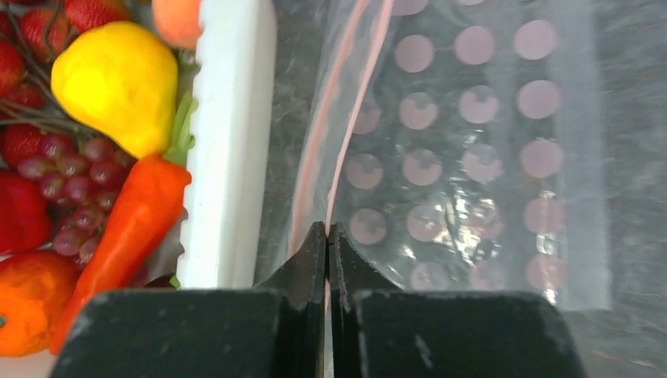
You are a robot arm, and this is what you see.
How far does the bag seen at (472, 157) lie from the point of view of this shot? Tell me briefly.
In camera coordinates, the bag seen at (472, 157) has a depth of 24.2cm.
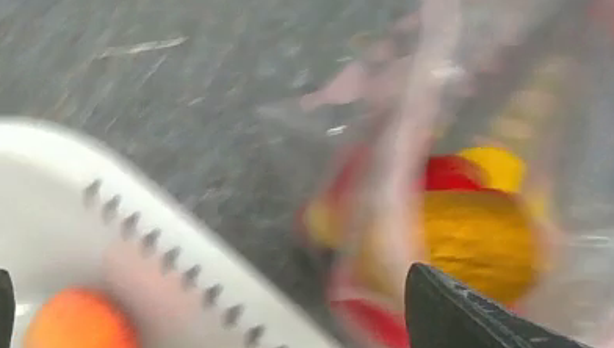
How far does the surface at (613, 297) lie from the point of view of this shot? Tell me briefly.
In camera coordinates, the surface at (613, 297) has a depth of 22.6cm.
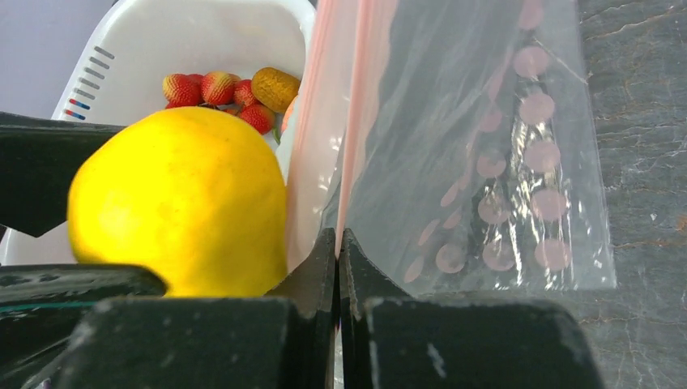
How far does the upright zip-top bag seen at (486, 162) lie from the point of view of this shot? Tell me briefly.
In camera coordinates, the upright zip-top bag seen at (486, 162) has a depth of 32.2cm.
